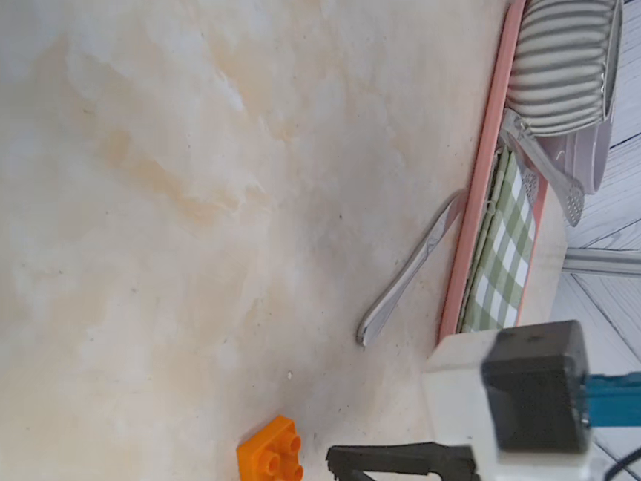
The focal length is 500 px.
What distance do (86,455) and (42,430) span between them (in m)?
0.019

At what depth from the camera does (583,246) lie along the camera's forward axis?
34.31 inches

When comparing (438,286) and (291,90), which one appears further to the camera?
(438,286)

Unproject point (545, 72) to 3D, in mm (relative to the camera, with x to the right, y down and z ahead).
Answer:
(172, -116, 428)

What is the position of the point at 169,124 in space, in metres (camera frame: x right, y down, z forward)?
(-0.051, -0.035, 0.173)

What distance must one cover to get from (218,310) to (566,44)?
0.360 metres

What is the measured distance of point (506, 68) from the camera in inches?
17.30

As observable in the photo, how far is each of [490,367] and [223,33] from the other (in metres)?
0.141

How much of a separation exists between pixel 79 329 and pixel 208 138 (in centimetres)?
8.0

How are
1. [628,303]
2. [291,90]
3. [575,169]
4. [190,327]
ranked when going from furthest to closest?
[628,303], [575,169], [291,90], [190,327]

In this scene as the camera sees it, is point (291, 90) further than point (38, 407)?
Yes

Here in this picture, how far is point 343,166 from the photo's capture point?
10.57 inches

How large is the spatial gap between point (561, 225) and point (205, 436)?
0.768 metres

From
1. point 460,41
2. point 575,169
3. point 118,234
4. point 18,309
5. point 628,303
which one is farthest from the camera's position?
point 628,303

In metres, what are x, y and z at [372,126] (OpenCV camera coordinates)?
(0.028, -0.055, 0.291)

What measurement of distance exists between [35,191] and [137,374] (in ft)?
0.210

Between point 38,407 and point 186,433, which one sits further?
point 186,433

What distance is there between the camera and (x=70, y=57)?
0.143 m

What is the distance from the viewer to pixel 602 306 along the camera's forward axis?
0.840 meters

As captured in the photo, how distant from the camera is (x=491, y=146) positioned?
42.9cm

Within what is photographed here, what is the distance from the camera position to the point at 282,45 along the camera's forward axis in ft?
0.728

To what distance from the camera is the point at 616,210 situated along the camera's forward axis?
78.0cm

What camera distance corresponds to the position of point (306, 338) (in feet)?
0.821
